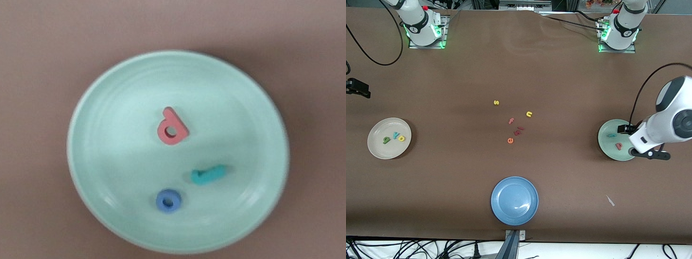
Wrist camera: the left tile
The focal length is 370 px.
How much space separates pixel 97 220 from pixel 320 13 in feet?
0.98

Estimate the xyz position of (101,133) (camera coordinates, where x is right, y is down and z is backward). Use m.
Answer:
(-0.068, 0.003, -0.352)

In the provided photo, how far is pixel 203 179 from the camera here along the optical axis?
1.159 ft

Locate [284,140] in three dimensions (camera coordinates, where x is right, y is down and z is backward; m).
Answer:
(0.097, 0.009, -0.315)

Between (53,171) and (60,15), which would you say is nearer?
(60,15)

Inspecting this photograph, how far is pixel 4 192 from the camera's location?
39.4cm

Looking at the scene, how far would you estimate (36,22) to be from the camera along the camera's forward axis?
0.33 m

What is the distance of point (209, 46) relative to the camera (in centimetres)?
32.4

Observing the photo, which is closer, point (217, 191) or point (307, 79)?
point (307, 79)

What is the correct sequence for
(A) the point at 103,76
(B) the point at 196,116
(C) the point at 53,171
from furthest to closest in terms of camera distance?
(C) the point at 53,171 → (B) the point at 196,116 → (A) the point at 103,76

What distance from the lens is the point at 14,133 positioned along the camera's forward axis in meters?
0.37

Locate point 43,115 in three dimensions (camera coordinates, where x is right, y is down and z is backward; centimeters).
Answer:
(-12.6, -1.3, -36.1)

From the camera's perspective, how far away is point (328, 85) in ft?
1.06

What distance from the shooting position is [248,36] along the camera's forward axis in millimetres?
318

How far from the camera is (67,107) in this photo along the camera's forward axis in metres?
0.36

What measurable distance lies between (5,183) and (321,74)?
33.5cm

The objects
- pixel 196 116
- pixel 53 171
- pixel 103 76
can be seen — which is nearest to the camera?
pixel 103 76

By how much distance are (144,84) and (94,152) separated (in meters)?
0.08

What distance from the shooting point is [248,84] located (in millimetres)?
305

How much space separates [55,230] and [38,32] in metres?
0.21

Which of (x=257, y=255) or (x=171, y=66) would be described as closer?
(x=171, y=66)

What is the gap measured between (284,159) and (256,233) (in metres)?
0.10

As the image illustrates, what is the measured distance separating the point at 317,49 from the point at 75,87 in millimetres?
222
